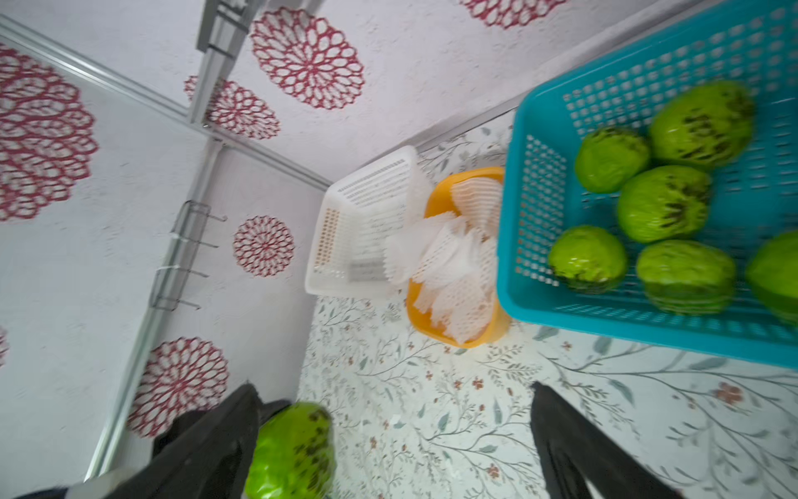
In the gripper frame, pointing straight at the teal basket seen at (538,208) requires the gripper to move down.
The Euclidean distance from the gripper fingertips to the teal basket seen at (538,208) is 324 mm.
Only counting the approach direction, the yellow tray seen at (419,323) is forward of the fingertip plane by 284 mm.
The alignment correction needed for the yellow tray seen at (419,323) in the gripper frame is 35 mm right and 216 mm down.
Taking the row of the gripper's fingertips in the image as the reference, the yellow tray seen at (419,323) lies above it.
